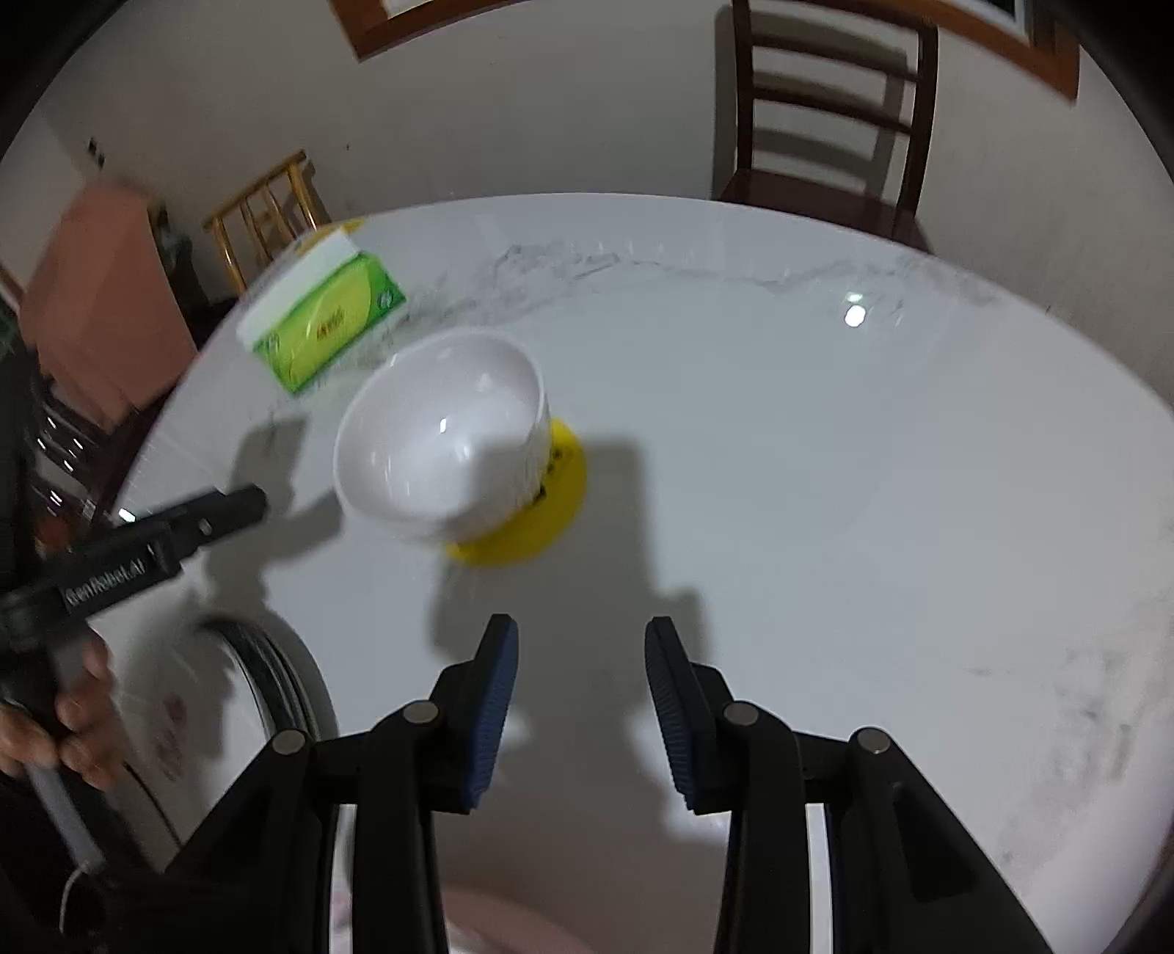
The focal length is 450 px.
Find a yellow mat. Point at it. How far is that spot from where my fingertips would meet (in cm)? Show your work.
Where the fingertips would meet: pixel (583, 631), depth ≈ 12.9 cm
Yellow mat: pixel (544, 507), depth ≈ 24.0 cm
Ahead = object depth - fingertip depth = 24.0 - 12.9 = 11.1 cm
Right of the fingertips ≈ -2.0 cm
Down from the fingertips ≈ -3.6 cm
Total distance = sqrt(ahead^2 + right^2 + down^2) = sqrt(11.1^2 + (-2.0)^2 + (-3.6)^2) = 11.8 cm
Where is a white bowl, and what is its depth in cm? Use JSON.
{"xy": [439, 454], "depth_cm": 25.7}
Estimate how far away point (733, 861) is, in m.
0.04
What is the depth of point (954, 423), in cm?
20.7
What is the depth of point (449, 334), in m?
0.22
